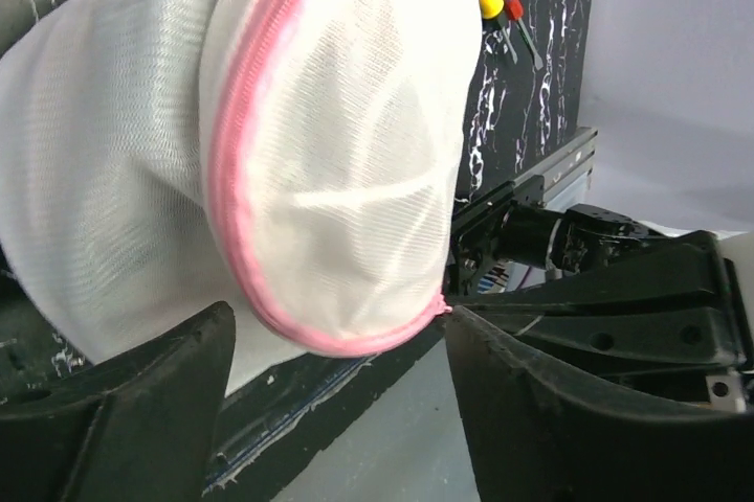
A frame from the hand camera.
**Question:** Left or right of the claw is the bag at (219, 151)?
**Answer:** Left

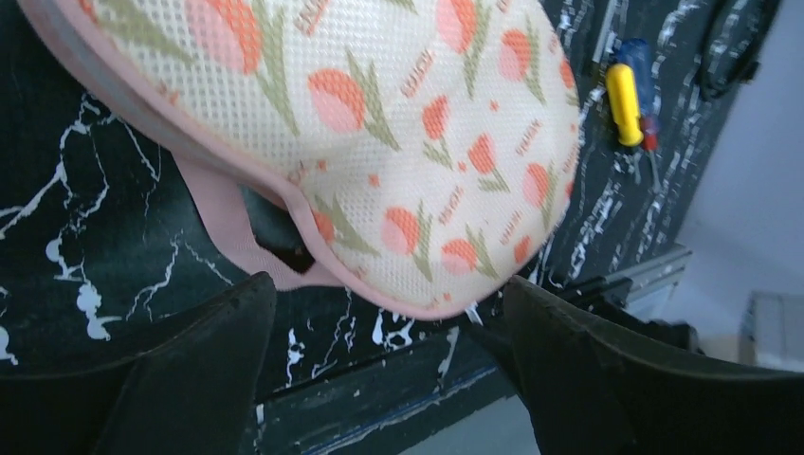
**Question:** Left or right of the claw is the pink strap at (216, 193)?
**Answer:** Left

